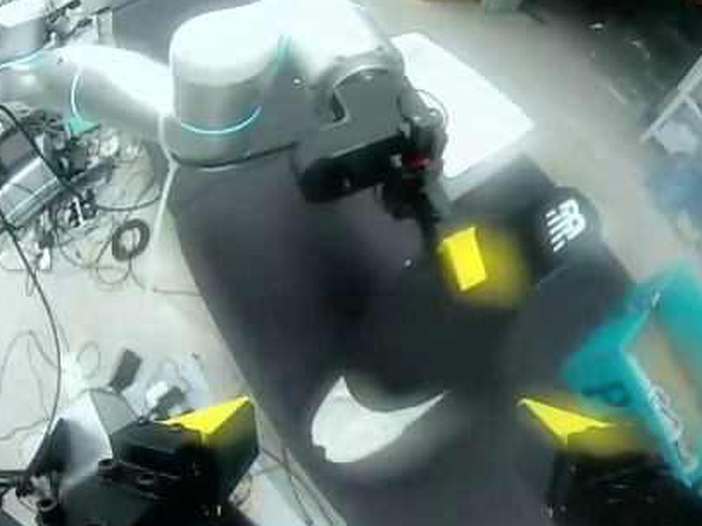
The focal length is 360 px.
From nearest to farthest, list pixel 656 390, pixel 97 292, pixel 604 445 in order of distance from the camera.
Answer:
pixel 604 445, pixel 656 390, pixel 97 292

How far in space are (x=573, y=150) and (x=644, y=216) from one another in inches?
24.91

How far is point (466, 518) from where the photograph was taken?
41.7 centimetres

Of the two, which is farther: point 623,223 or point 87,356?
point 623,223

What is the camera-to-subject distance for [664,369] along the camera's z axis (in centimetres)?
50.7

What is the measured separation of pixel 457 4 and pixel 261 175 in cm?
316.1

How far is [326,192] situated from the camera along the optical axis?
0.275 metres

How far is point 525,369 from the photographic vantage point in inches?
20.34

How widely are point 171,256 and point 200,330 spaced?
34.9 cm

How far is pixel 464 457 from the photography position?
457 millimetres

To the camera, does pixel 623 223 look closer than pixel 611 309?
No

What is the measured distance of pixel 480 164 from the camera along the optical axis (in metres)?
0.572

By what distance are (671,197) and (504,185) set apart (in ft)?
6.490

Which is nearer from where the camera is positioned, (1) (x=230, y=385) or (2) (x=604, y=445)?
(2) (x=604, y=445)

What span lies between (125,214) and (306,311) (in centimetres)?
136.8

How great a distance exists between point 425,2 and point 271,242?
3.084 metres

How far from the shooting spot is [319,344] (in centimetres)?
52.1

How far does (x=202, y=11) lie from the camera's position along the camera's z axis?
0.925m

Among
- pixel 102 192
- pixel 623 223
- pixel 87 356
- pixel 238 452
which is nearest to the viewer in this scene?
pixel 238 452

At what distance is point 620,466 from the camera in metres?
0.051

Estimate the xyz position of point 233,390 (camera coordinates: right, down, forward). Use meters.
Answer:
(-0.416, 0.436, 1.169)

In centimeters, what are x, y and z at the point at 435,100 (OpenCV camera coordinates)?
(14.9, -30.0, 61.2)

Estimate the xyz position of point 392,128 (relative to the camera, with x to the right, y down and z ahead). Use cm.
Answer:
(2.8, -9.6, 24.6)
